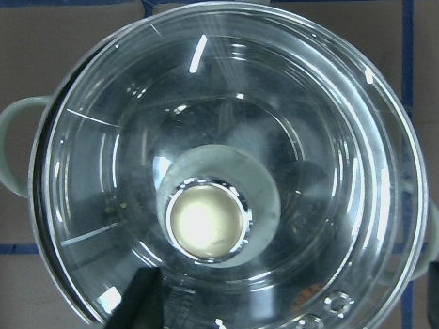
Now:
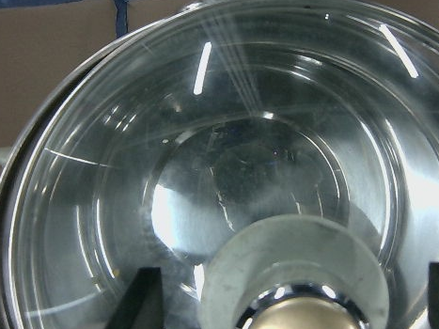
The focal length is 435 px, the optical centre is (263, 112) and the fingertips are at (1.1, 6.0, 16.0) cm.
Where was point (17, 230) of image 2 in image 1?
[53, 145]
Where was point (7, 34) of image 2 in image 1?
[64, 24]
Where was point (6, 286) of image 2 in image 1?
[42, 184]
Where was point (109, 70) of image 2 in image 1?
[119, 46]
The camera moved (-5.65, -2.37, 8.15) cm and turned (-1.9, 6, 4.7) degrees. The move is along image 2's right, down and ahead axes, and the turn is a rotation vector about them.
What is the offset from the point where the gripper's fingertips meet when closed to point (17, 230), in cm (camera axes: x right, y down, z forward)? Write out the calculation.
In image 1: (53, 145)
Lens distortion: small
With the camera's turn undone = (53, 145) rotated by (1.9, -6, -4.7) degrees = (-3, 152)
Parallax in y = 152 - 230 = -78 px
Pixels from centre = 152 - 112 = 40 px
Depth = (focal length × move down - pixels from centre × move ahead) / parallax = (435 × (-2.37) - 40 × 8.15) / (-78) = (-1030.95 - 326) / (-78) = -1356.95 / (-78) = 17.4 cm
Right of the camera = (x - centre x) × depth / focal length = (17 - 263) × 17.4 / 435 = -9.8 cm
Down from the camera = (y - centre y) × depth / focal length = (230 - 112) × 17.4 / 435 = 4.7 cm
From the fingertips = (right, down, depth) - fingertips = (-9.8, 4.7, 17.4) - (1.1, 6.0, 16.0) = (-10.9, -1.3, 1.4) cm
Between the fingers? no
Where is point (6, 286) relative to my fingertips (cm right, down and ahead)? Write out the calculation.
In image 1: (42, 184)
Lens distortion: small
With the camera's turn undone = (42, 184) rotated by (1.9, -6, -4.7) degrees = (-11, 194)
Parallax in y = 194 - 286 = -92 px
Pixels from centre = 194 - 112 = 82 px
Depth = (focal length × move down - pixels from centre × move ahead) / parallax = (435 × (-2.37) - 82 × 8.15) / (-92) = (-1030.95 - 668.3) / (-92) = -1699.25 / (-92) = 18.5 cm
Right of the camera = (x - centre x) × depth / focal length = (6 - 263) × 18.5 / 435 = -10.9 cm
Down from the camera = (y - centre y) × depth / focal length = (286 - 112) × 18.5 / 435 = 7.4 cm
From the fingertips = (right, down, depth) - fingertips = (-10.9, 7.4, 18.5) - (1.1, 6.0, 16.0) = (-12.0, 1.4, 2.5) cm
Between the fingers? no
